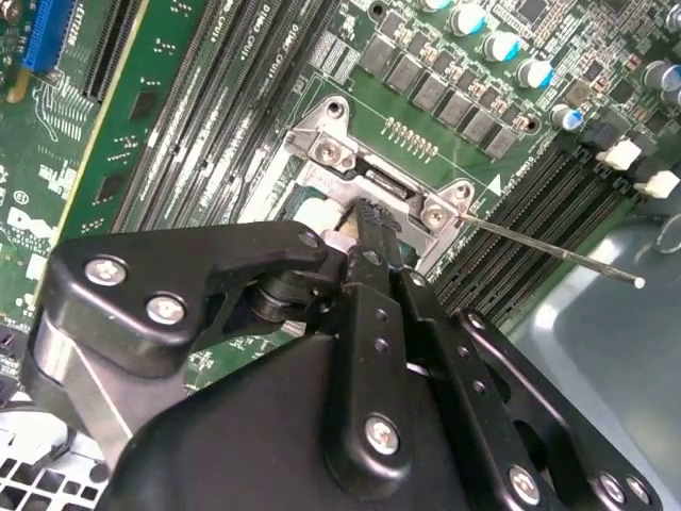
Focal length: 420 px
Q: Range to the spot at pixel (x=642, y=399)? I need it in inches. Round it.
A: 5in
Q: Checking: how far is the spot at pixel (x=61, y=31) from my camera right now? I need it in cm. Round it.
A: 13cm
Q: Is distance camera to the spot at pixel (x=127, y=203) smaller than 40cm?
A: yes
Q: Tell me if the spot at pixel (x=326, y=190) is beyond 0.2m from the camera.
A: no
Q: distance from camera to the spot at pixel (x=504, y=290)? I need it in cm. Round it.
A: 18cm
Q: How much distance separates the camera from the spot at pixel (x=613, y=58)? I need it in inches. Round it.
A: 5in
